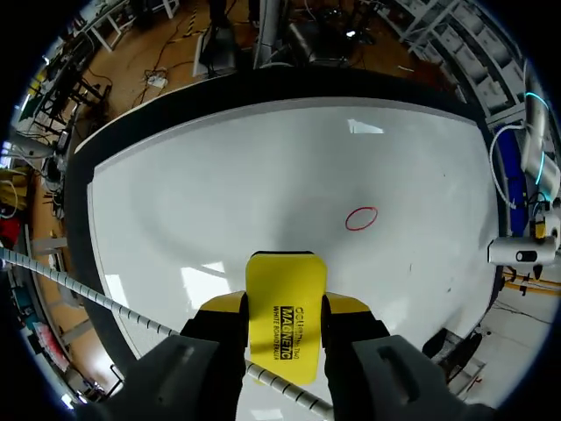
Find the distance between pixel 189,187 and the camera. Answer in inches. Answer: approx. 7.2 inches
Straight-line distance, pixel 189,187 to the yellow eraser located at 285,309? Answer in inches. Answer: approx. 6.3 inches
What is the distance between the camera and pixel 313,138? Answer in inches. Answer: approx. 7.7 inches
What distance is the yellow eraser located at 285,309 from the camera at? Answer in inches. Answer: approx. 3.7 inches
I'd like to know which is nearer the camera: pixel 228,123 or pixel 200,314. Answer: pixel 200,314
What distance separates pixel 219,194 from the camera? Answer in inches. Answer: approx. 7.3 inches
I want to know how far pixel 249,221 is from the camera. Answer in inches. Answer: approx. 7.4 inches
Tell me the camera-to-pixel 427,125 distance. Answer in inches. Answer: approx. 8.5 inches
